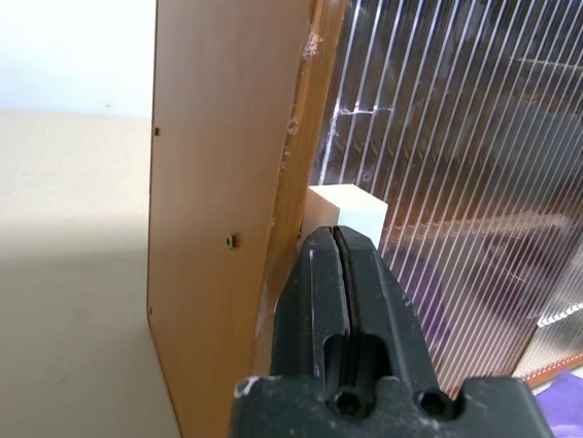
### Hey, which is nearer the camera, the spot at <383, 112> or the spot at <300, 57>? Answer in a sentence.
Looking at the spot at <383, 112> and the spot at <300, 57>, the camera sits closer to the spot at <300, 57>.

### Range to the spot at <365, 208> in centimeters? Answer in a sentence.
The spot at <365, 208> is at a depth of 11.1 centimetres.

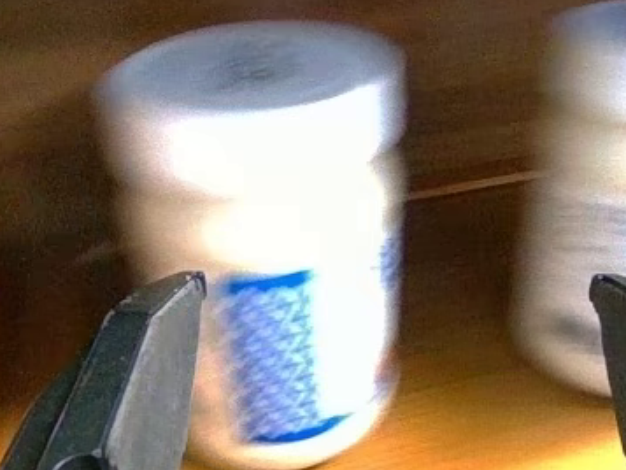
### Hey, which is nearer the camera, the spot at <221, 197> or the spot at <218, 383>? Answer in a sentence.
Looking at the spot at <221, 197> and the spot at <218, 383>, the camera sits closer to the spot at <221, 197>.

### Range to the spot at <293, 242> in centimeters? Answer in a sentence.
The spot at <293, 242> is at a depth of 15.9 centimetres.

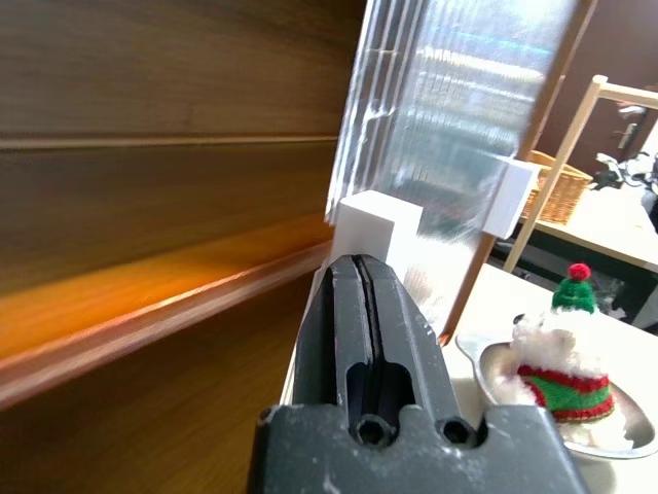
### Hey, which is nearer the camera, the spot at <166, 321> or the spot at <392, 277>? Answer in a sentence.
Looking at the spot at <166, 321> and the spot at <392, 277>, the camera sits closer to the spot at <392, 277>.

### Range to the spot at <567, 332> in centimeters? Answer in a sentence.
The spot at <567, 332> is at a depth of 34.1 centimetres.

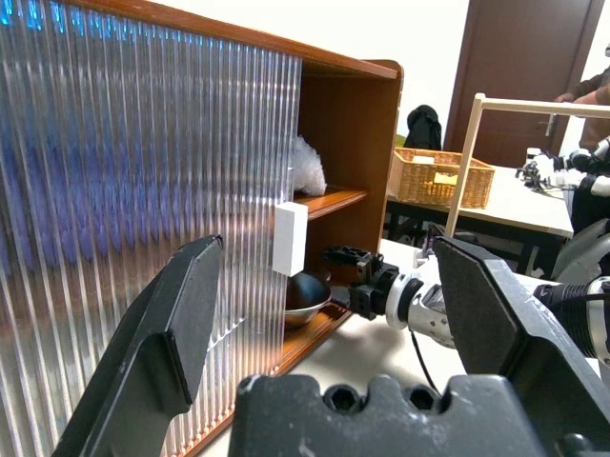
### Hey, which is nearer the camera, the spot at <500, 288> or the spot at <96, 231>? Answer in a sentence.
Looking at the spot at <500, 288> and the spot at <96, 231>, the camera sits closer to the spot at <500, 288>.

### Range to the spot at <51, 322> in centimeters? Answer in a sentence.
The spot at <51, 322> is at a depth of 15.3 centimetres.

